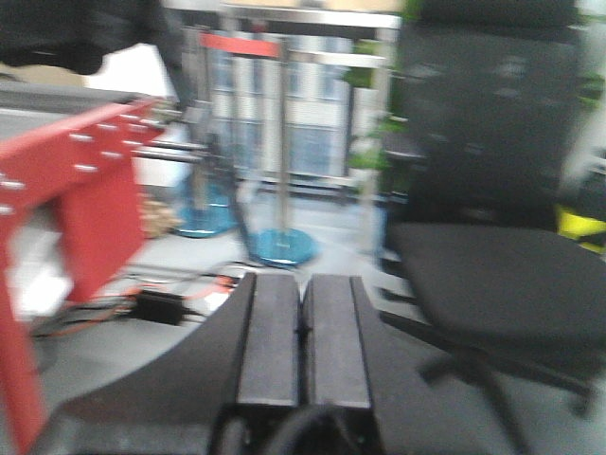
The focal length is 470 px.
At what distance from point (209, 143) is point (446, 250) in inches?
27.76

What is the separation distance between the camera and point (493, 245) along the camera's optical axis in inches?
45.97

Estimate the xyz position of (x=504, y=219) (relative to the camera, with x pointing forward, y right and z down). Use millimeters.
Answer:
(1305, 589, 39)

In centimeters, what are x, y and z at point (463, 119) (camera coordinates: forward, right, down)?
(123.3, 45.0, -22.4)

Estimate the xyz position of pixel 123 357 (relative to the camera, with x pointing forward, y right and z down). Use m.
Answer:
(1.387, -0.496, 0.450)

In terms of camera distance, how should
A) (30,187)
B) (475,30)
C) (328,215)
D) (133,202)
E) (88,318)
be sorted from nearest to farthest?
1. (30,187)
2. (133,202)
3. (475,30)
4. (88,318)
5. (328,215)

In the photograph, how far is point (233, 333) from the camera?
9.0 cm

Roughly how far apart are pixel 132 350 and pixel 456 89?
1192 mm

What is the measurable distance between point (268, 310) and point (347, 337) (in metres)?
0.02

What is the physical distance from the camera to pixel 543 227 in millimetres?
1308

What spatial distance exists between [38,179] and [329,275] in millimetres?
712

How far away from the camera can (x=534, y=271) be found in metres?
1.04

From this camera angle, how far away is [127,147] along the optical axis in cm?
95.7

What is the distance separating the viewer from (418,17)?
1.25m

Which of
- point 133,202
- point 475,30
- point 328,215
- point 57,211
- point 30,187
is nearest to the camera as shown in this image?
point 30,187

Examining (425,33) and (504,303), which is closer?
(504,303)

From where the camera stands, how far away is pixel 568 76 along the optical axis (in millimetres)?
1209

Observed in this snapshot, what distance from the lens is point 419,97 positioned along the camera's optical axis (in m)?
1.24

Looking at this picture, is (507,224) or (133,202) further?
(507,224)

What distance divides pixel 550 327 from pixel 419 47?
2.441 ft

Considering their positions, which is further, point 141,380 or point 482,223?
point 482,223

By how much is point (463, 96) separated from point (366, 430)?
1276 mm

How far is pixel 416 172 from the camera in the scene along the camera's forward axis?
1.26 m
